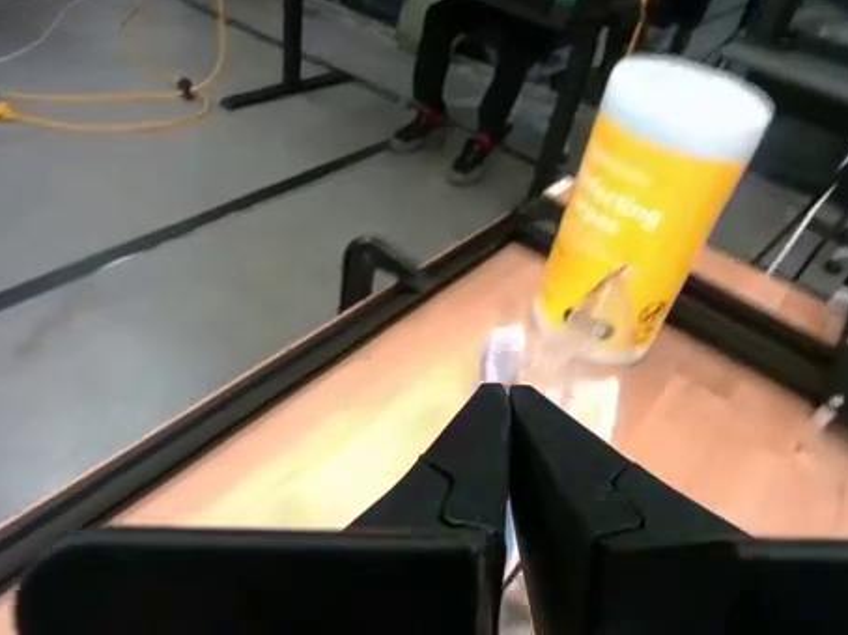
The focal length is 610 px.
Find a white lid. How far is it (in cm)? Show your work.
Position in the image: (688, 109)
Endpoints: (610, 80), (762, 130)
Apparent span = √((762 − 610)² + (130 − 80)²) = 160 px
Actual span ≈ 10.1 cm
Depth = focal length × actual span ÷ apparent span = 610 × 10.1 ÷ 160 = 38.5 cm
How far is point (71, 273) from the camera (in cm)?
164.9
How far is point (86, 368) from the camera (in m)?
1.418
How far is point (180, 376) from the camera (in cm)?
144.2
